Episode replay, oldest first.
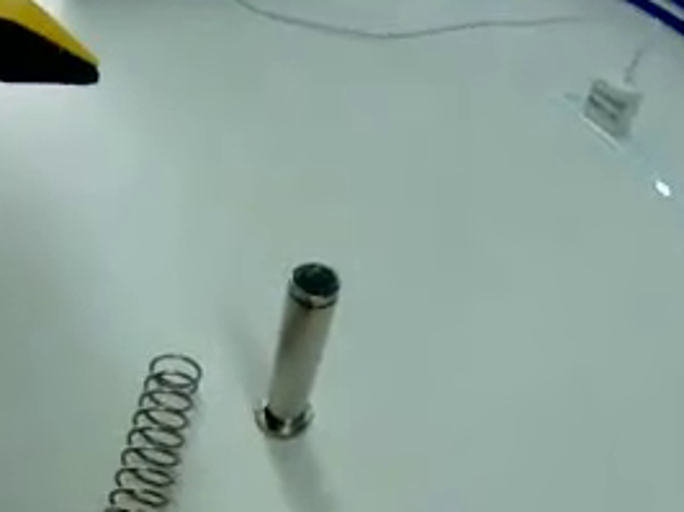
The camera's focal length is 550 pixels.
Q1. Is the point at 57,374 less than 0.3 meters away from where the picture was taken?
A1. yes

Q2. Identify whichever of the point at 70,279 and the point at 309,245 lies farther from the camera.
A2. the point at 309,245

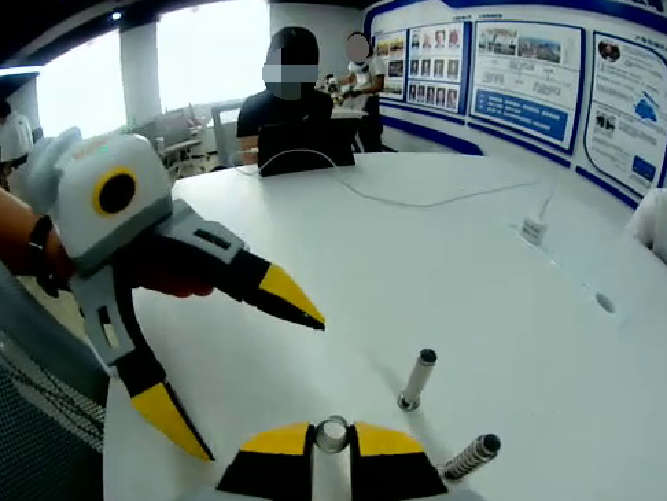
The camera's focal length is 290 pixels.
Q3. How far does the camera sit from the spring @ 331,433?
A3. 0.109 meters

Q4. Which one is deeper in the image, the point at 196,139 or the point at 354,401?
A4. the point at 196,139

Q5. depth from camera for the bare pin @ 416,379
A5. 0.163 meters

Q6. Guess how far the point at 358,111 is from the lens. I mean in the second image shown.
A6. 2.176 meters

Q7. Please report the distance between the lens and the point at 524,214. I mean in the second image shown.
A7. 0.499 meters

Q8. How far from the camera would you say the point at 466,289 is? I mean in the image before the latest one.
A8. 0.220 meters

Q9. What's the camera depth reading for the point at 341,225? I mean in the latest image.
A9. 0.416 meters

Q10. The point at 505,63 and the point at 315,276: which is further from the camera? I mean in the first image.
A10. the point at 505,63

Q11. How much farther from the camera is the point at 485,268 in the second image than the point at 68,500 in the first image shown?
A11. 0.212 meters

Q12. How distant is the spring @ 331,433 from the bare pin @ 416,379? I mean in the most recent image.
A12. 0.076 meters

